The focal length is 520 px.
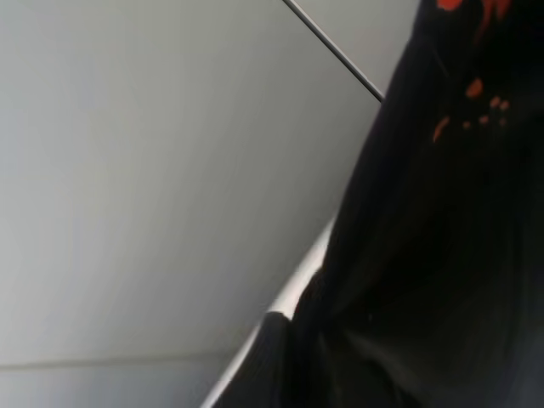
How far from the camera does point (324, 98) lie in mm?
524

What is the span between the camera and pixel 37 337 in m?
0.561

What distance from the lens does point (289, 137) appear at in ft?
1.751

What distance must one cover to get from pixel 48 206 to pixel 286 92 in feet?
0.915

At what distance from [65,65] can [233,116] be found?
0.185 metres

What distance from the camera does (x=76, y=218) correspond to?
0.554 meters

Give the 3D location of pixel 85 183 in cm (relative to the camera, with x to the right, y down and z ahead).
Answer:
(-19.9, -1.9, 55.6)

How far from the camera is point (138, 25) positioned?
0.565 m

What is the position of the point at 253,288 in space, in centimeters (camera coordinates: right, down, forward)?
(-1.8, 8.8, 51.8)

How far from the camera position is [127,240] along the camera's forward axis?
0.559 m

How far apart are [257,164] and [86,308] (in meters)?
0.244

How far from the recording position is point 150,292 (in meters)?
0.561

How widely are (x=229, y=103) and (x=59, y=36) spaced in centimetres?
19.6

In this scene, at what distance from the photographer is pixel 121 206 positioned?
556mm

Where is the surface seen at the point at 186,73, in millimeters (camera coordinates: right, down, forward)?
(-92, -139, 565)

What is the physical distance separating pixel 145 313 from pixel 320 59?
1.073 ft

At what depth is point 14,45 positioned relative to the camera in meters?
0.561

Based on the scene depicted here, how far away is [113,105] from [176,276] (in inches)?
7.73
